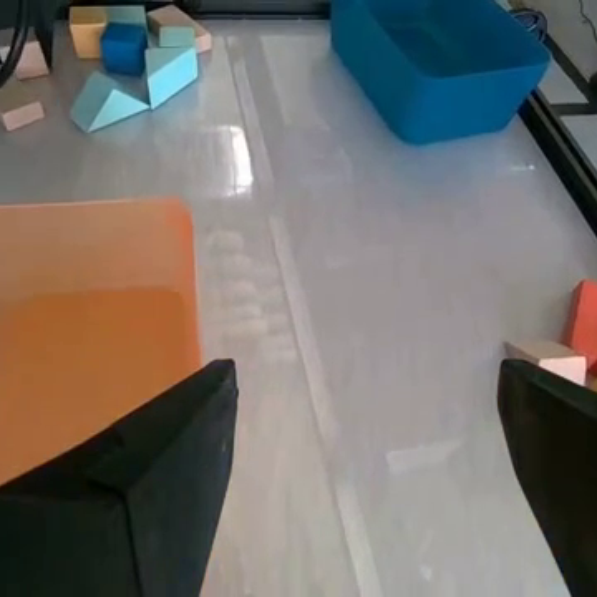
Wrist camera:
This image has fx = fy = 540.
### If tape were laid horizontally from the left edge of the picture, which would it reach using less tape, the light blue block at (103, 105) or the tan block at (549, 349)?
the light blue block

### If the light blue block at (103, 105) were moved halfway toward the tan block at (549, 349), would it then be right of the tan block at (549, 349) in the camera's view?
no

